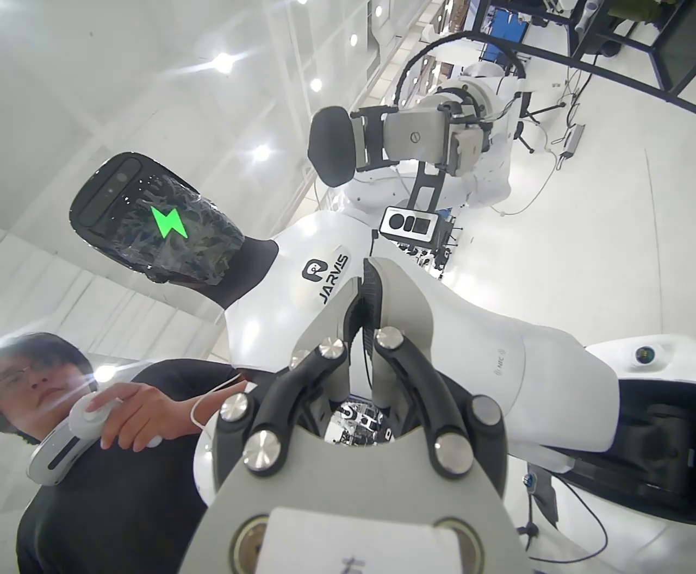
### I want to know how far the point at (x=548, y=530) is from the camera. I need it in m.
About 1.035 m.

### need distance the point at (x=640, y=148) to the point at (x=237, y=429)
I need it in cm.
About 231.6 cm.

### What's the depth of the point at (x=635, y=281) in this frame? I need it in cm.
About 113.7 cm.

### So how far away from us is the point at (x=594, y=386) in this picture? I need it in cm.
About 39.0 cm.

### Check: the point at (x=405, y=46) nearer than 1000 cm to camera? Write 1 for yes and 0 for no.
1

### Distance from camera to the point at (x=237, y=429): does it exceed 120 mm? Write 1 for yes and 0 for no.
0

